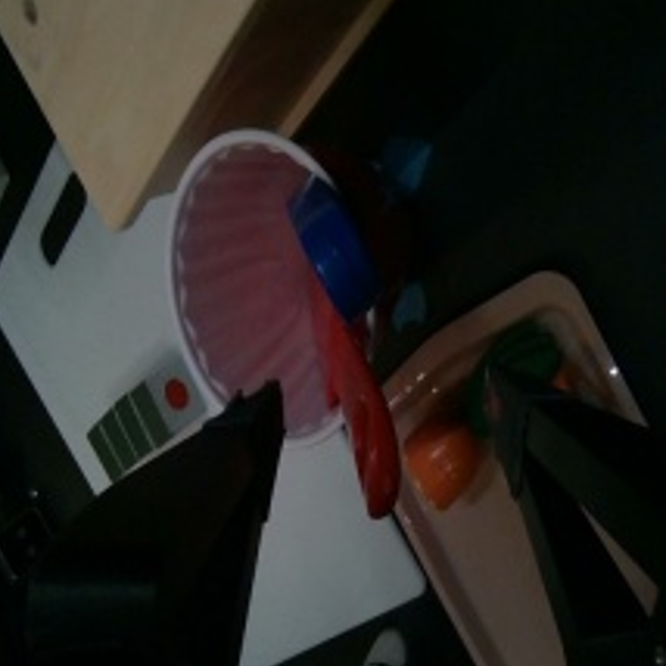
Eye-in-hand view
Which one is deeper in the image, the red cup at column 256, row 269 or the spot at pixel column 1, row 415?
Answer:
The spot at pixel column 1, row 415.
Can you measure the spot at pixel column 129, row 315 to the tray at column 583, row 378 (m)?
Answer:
0.341 m.
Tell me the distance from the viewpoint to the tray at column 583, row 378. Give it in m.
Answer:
0.255 m.
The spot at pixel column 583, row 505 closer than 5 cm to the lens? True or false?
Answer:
False.
